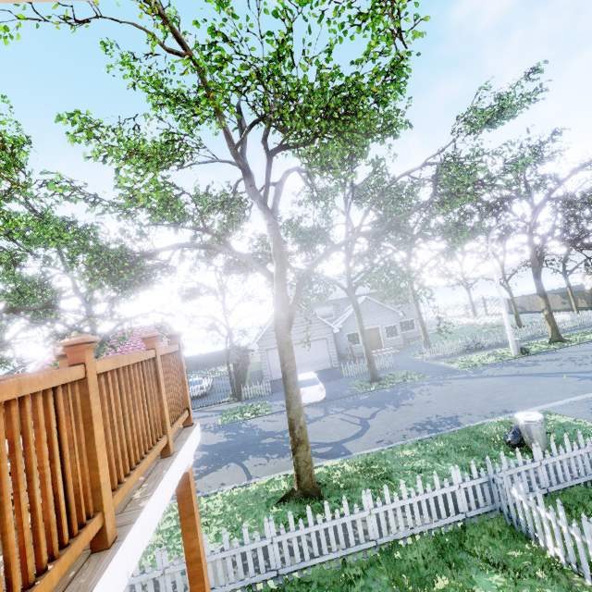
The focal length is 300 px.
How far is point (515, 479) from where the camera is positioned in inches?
253

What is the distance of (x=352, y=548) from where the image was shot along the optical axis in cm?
584

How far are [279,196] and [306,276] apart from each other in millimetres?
2856

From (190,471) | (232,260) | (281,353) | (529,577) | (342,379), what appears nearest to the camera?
(190,471)

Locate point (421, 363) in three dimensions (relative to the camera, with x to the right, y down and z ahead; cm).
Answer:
(926, 502, 2188)

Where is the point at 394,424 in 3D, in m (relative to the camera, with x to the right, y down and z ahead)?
(4.10, 5.33, 12.32)

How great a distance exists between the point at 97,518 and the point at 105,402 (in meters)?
0.57

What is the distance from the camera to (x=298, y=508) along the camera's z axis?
7.83 meters

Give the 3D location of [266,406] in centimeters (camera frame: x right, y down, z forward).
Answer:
(-178, 675, 1806)

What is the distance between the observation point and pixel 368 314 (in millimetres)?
29594

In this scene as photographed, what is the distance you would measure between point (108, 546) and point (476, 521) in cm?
754

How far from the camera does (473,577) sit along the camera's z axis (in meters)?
5.00

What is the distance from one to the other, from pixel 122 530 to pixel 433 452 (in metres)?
10.0

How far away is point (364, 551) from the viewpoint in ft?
19.3

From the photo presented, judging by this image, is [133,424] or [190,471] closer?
[133,424]

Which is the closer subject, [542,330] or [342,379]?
[342,379]

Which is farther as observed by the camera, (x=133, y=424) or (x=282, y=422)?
(x=282, y=422)

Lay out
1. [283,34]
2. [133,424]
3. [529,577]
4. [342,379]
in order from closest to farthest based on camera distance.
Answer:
[133,424], [529,577], [283,34], [342,379]

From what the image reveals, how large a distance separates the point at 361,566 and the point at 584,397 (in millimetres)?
11787

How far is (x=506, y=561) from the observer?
204 inches

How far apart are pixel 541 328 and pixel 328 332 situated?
1962cm

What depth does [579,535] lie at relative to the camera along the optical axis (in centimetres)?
456

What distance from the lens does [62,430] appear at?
1.37m
